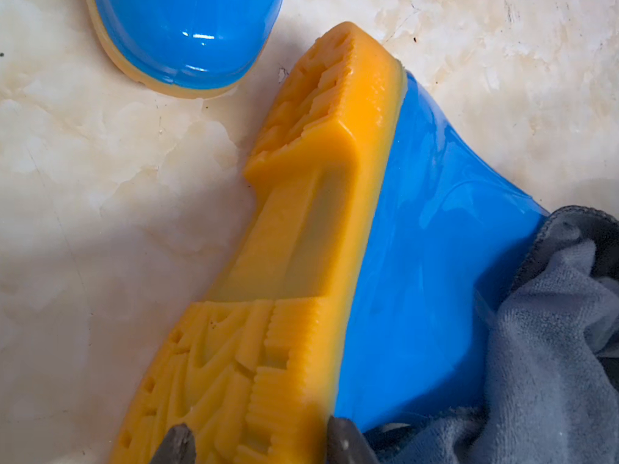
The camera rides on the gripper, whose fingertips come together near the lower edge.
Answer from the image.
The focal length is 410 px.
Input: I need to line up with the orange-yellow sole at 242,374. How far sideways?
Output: 0.3 centimeters left
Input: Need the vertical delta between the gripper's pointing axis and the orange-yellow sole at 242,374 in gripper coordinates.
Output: 0.5 centimeters up
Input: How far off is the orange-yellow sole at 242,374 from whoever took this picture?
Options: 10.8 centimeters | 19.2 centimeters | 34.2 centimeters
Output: 10.8 centimeters
